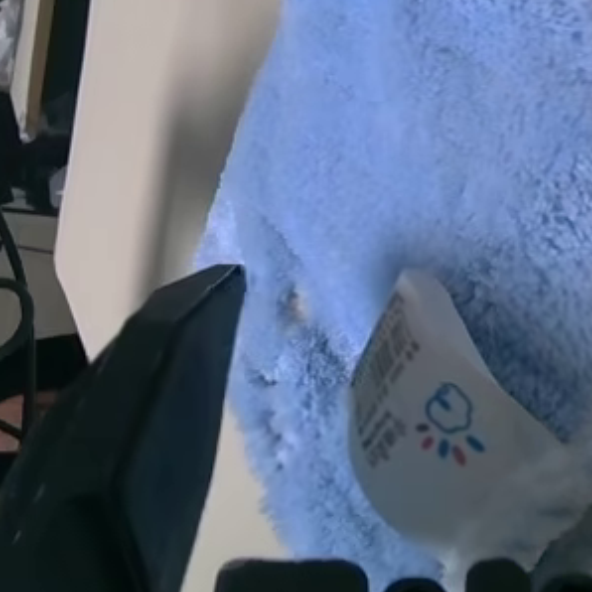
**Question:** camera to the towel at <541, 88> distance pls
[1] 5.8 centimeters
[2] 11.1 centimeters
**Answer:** [2] 11.1 centimeters

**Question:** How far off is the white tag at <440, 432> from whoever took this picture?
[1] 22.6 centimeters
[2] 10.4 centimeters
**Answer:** [2] 10.4 centimeters

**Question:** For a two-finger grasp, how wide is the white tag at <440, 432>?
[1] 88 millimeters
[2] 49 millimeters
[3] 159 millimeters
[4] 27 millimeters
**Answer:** [4] 27 millimeters

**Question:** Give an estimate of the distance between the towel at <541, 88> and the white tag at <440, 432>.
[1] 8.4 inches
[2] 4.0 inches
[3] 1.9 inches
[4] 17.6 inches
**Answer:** [3] 1.9 inches

